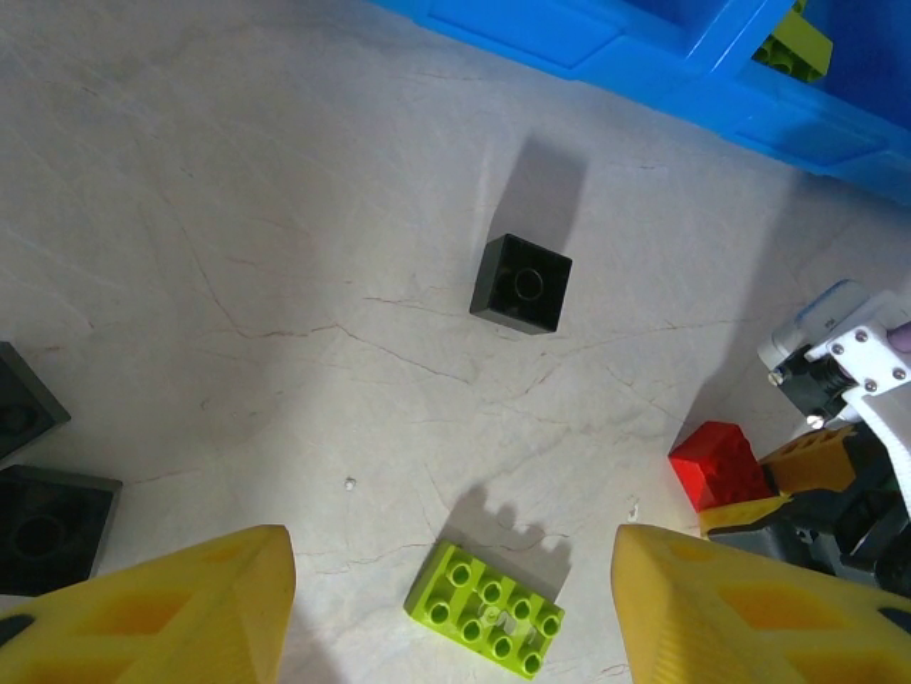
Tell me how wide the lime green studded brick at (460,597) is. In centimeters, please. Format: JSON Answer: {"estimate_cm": 3.0}
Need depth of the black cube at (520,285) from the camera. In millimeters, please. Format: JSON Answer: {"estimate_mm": 221}
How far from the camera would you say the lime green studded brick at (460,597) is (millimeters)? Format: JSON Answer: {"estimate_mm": 218}
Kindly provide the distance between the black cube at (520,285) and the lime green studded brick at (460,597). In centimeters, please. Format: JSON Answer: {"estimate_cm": 12.5}
